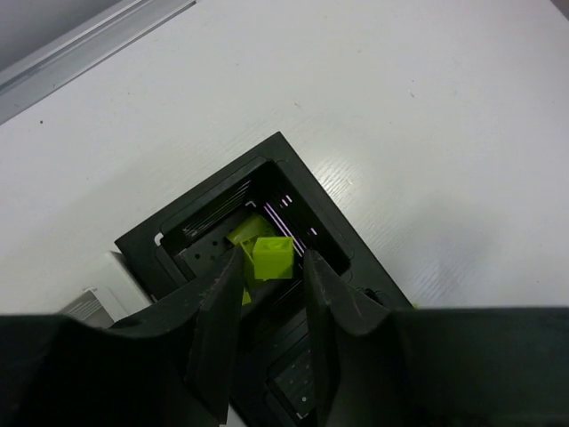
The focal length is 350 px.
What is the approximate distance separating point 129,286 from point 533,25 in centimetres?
56.2

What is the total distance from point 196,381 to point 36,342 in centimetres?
4.0

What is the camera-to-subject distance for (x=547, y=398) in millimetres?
29

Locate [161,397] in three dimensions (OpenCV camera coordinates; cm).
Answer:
(-2.1, 3.0, 5.7)

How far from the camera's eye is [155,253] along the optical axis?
0.175 meters

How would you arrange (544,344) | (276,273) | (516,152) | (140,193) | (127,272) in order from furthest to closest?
(516,152)
(140,193)
(127,272)
(276,273)
(544,344)

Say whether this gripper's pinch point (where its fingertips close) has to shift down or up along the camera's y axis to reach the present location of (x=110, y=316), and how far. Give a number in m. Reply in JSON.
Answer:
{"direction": "down", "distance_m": 0.033}

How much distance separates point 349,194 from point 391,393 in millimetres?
320

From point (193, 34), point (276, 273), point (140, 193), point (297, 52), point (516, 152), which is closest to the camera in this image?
point (276, 273)

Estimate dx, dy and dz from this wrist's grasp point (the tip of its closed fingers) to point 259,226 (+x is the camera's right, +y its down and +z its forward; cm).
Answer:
(-1.5, -0.9, 12.0)

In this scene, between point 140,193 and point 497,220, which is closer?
point 140,193

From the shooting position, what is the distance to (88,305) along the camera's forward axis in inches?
6.88

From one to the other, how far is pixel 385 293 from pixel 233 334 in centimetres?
11.4

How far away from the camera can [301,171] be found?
0.200 meters

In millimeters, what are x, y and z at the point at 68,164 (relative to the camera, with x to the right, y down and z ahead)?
(-186, -42, 294)

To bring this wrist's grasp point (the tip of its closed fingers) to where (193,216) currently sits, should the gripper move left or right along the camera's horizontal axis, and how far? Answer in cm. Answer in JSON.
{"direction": "left", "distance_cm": 4.4}

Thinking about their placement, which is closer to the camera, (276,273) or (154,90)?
(276,273)

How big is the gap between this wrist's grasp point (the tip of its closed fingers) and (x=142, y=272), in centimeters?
7.0

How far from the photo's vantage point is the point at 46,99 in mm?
301

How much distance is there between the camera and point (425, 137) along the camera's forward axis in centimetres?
37.9

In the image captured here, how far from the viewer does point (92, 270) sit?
6.58 inches

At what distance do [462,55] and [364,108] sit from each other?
0.514ft

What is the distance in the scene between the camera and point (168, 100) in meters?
0.323

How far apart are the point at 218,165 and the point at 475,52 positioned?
34.3 cm

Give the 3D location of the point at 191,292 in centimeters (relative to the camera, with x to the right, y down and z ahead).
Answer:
(-2.6, 2.1, 9.5)

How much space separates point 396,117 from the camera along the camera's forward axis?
375 millimetres

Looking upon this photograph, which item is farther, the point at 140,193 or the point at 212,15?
the point at 212,15
